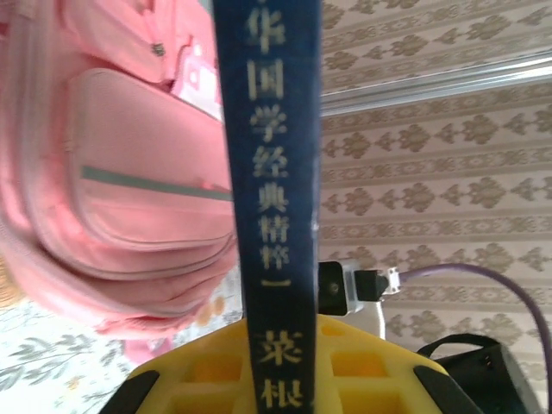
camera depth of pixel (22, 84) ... 8.3 inches.
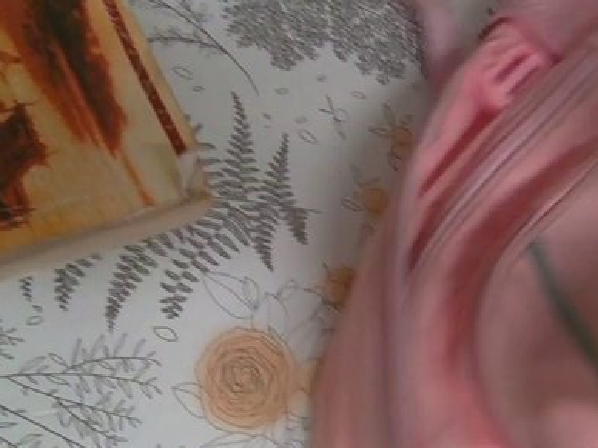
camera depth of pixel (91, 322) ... 8.5 inches.
